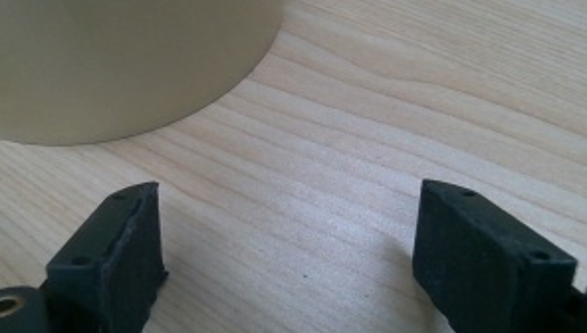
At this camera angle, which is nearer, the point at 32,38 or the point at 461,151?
the point at 32,38

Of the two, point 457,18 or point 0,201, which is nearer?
point 0,201

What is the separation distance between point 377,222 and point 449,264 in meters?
0.033

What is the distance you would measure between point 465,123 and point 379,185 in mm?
36

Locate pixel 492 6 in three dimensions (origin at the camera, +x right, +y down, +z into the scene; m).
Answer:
(0.072, -0.058, 0.166)

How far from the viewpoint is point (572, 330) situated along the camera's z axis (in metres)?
0.065

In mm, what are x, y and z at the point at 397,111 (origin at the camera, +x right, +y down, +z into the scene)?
(31, -17, 136)

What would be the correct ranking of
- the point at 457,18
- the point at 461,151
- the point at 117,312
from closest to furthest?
1. the point at 117,312
2. the point at 461,151
3. the point at 457,18

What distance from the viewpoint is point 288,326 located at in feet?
0.323

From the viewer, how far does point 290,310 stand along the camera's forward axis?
0.330 ft

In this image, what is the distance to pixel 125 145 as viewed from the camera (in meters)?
0.121

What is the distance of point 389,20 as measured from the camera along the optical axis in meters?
0.158

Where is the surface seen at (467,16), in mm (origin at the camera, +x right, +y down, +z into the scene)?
(62, -53, 162)

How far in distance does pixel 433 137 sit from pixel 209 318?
0.082 metres

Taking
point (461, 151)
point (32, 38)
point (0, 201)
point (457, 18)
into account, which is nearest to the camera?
point (32, 38)

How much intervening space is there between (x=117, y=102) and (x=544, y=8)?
154 mm

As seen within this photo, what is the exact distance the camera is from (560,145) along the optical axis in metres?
0.133

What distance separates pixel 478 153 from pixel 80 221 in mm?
112

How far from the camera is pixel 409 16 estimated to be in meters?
0.160

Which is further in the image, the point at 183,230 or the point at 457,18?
the point at 457,18

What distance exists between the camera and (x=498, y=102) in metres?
0.141

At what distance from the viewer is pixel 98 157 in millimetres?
118

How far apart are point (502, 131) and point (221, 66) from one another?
8.6cm
